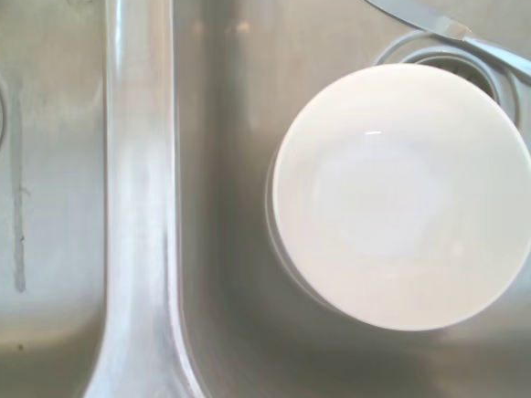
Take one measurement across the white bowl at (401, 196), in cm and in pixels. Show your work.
Actual size ≈ 15.6 cm
Opposite edges: (401, 65), (401, 329)
Size in pixels = 329 − 65 = 264 px
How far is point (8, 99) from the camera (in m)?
0.431
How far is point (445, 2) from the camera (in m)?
0.438
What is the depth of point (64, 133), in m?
0.430
